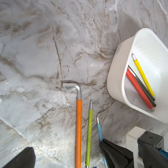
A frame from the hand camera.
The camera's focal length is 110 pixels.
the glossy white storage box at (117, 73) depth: 8.9 inches
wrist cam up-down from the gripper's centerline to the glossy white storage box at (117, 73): 0.4 inches up
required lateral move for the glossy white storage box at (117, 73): right
